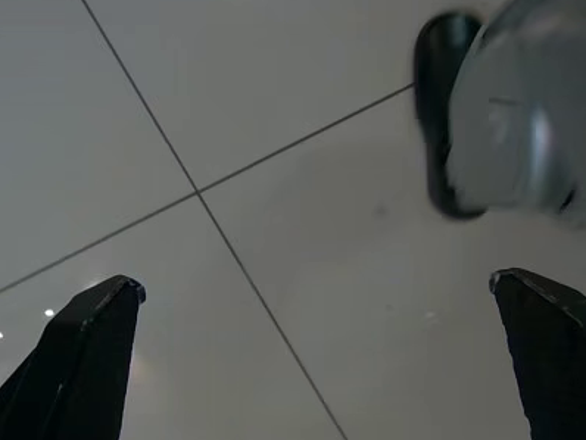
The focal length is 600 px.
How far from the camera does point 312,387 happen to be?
0.721 m

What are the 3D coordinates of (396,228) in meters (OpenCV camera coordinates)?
(0.108, 0.009, 0.637)

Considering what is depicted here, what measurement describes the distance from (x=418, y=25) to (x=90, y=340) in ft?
1.739

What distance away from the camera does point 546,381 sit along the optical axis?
0.312ft

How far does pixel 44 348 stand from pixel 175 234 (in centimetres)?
59.8

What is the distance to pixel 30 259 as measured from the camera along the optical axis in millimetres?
699

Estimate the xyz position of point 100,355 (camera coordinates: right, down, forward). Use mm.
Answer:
(-28, 20, 87)

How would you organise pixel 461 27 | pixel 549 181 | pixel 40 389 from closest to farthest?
pixel 40 389, pixel 549 181, pixel 461 27

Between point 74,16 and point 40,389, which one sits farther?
point 74,16

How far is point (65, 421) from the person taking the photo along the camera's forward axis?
7.3cm

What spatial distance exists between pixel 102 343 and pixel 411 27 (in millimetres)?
529

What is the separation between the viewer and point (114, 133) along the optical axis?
0.638 meters

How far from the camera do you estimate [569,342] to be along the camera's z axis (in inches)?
3.47

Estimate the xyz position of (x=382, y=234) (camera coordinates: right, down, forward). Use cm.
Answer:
(9.3, 1.5, 64.2)

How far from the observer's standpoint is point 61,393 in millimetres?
73

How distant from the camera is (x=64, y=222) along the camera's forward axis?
2.228 feet

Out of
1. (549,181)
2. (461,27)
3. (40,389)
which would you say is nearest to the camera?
(40,389)

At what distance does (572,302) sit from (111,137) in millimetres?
607

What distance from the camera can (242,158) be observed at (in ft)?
2.066

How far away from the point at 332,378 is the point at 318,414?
56 mm

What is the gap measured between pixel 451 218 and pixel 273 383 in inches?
11.45

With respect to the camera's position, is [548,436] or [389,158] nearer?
[548,436]

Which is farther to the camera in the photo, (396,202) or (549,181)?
(396,202)
